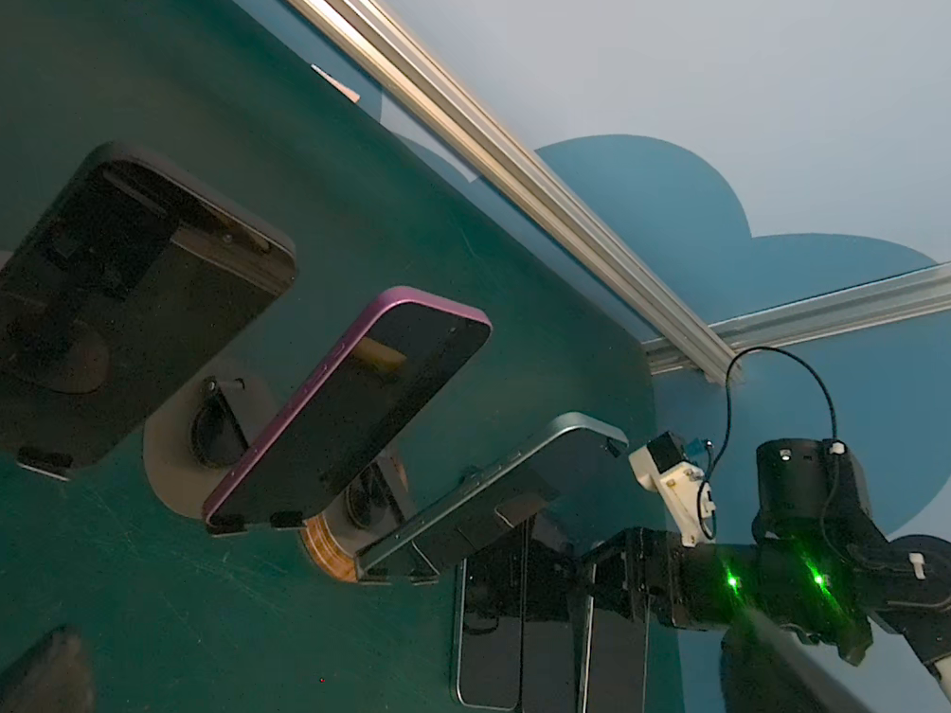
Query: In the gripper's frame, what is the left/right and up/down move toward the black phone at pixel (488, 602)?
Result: 6.8 cm right, 31.9 cm down
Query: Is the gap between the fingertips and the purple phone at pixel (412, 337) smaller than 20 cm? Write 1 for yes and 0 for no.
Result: 1
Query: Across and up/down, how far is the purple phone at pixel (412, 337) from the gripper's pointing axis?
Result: 0.7 cm right, 4.6 cm down
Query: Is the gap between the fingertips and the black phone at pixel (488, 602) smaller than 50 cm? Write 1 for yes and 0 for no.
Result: 1
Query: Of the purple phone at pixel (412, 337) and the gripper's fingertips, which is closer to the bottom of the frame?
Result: the gripper's fingertips
